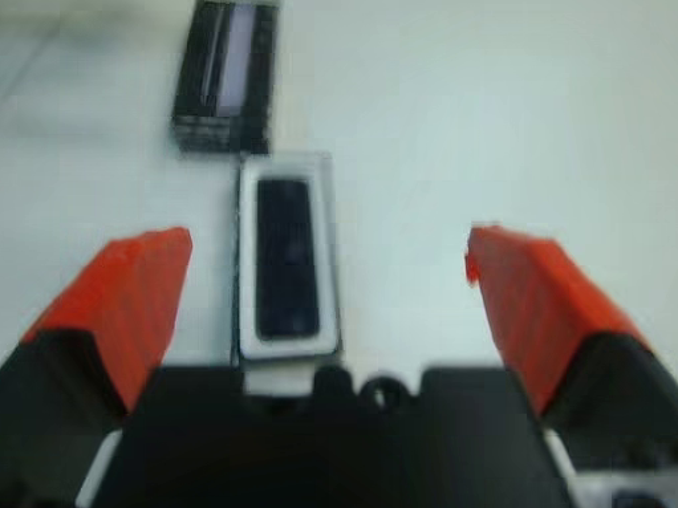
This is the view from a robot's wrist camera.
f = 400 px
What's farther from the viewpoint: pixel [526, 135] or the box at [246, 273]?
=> pixel [526, 135]
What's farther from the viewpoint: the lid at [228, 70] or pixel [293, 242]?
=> the lid at [228, 70]
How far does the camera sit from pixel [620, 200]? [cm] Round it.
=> 23 cm
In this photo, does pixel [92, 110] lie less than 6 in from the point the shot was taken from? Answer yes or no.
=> no
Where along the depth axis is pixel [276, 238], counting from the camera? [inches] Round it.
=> 7 in
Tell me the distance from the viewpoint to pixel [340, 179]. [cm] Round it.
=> 23 cm
